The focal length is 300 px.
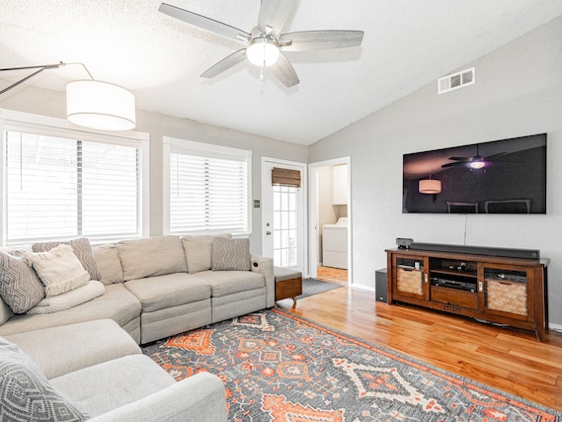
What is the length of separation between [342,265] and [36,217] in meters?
4.90

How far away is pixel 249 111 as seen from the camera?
12.8 feet

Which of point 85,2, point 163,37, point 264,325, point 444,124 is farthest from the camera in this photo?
point 444,124

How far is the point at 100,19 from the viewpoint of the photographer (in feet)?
7.17

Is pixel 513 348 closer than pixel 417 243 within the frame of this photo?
Yes

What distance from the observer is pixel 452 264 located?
3421mm

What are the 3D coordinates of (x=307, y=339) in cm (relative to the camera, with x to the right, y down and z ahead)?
(24, 117, 272)

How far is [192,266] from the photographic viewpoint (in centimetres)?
342

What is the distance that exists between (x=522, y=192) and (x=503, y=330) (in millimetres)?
1417

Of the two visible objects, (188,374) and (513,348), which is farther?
(513,348)

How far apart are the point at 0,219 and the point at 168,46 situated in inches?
85.6

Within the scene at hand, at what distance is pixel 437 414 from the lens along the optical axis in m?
1.76

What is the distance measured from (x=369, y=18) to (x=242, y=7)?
1141mm

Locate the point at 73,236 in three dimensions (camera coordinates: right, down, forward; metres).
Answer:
(-2.19, 0.27, 3.08)

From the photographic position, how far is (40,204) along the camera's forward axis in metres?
2.87

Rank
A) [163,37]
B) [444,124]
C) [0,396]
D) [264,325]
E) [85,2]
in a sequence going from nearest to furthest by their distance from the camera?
[0,396], [85,2], [163,37], [264,325], [444,124]

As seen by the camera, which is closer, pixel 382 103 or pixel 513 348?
pixel 513 348

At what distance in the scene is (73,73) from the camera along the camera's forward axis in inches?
107

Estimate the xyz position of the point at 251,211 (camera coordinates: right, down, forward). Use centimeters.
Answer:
(-46, 0, 454)

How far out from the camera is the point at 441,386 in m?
2.02

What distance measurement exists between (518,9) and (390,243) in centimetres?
281

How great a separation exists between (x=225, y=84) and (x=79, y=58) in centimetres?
137

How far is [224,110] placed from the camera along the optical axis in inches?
149
